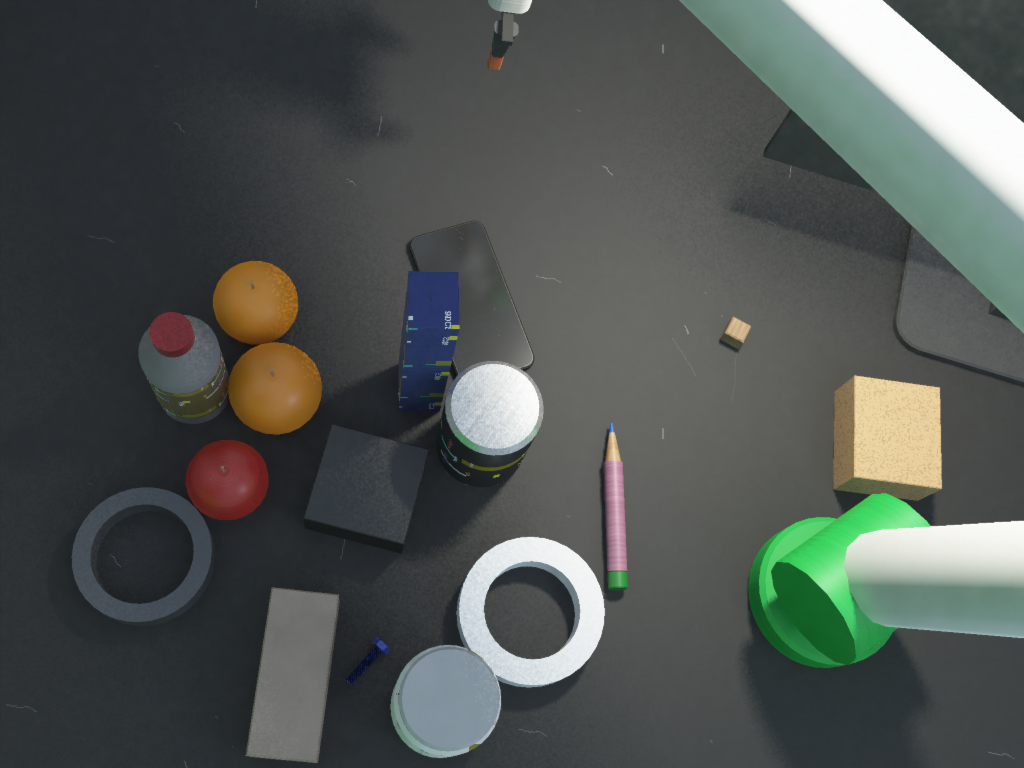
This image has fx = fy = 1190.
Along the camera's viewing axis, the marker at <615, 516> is 96.6 centimetres out.
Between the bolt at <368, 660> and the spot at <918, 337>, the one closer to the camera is the bolt at <368, 660>.
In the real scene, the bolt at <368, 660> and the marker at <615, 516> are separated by 22.7 centimetres, point to point.
